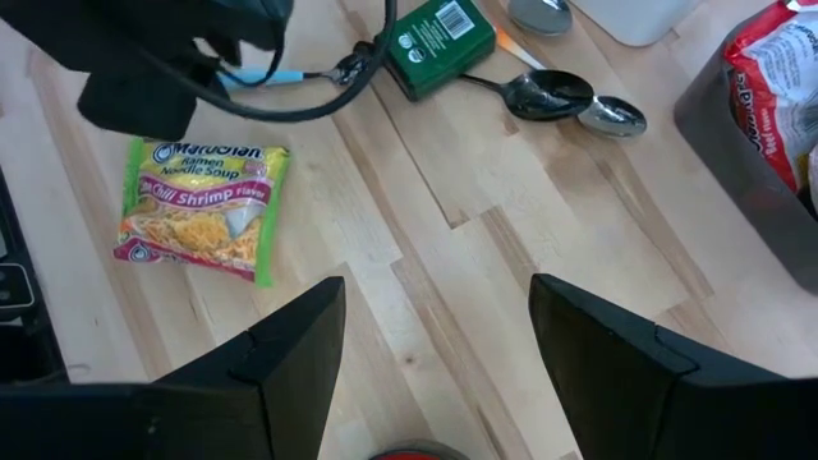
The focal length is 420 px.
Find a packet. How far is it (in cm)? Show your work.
Pixel: (202, 189)
Opposite edges: (193, 263), (210, 145)
Span in the image = √((210 − 193)² + (263 − 145)²) = 119 px
Real span ≈ 9.9 cm
Depth = focal length × real span / span in the image = 420 × 9.9 / 119 = 34.9 cm
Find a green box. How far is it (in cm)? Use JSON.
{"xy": [444, 37], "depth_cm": 32.4}
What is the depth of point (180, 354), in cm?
35.5
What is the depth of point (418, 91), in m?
0.327
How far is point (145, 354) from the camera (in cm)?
36.0
